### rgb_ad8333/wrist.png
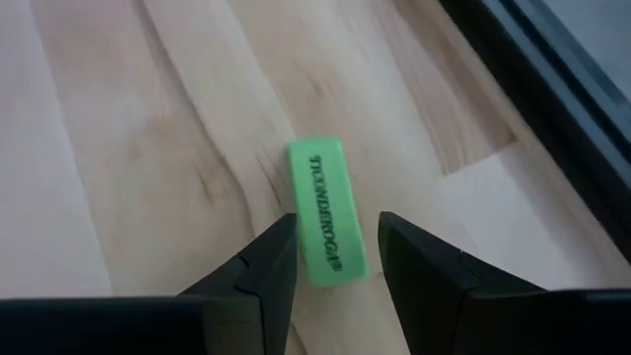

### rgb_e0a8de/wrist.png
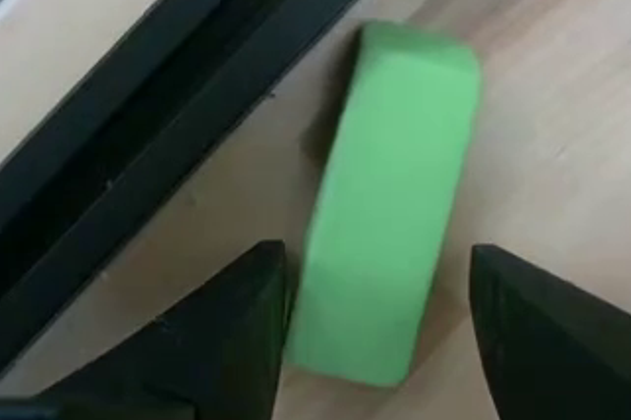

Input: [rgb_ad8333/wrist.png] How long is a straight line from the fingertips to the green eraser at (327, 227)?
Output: 9 mm.
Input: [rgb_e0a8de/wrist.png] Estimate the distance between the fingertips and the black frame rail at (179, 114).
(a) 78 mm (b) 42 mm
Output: (b)
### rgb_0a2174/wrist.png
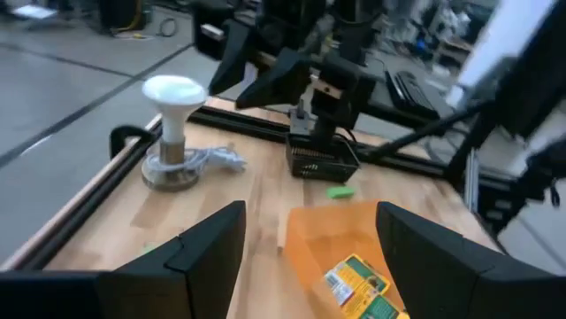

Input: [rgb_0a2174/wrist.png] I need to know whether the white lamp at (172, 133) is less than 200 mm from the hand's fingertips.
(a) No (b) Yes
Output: (a)
